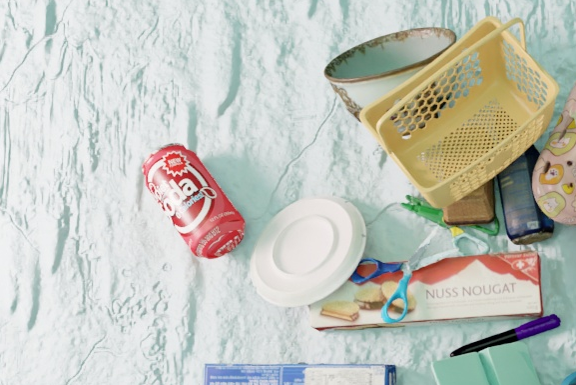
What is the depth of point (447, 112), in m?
0.902
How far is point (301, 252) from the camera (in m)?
1.090
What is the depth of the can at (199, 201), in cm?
113.7
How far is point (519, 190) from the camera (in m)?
1.038
